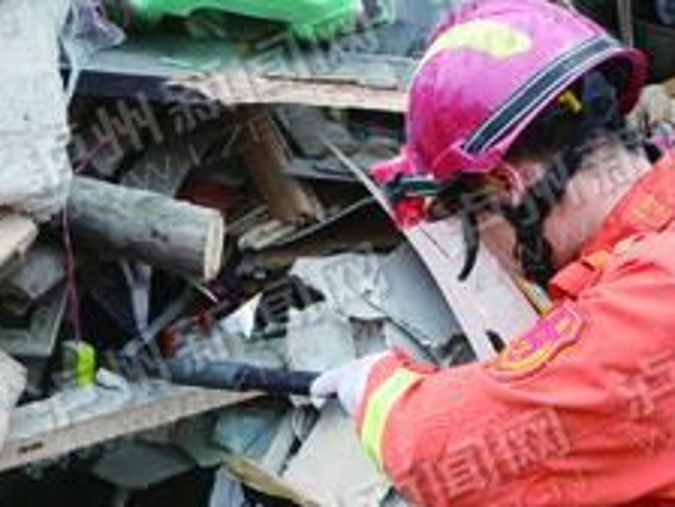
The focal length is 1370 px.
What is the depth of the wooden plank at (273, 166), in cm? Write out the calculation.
Edge pixels: (248, 110), (312, 221)
Real span ≈ 38.5 cm
Apparent span = √((312 - 248)² + (221 - 110)²) = 128 px
Distance = focal length × real span / apparent span = 1370 × 38.5 / 128 = 412.1 cm
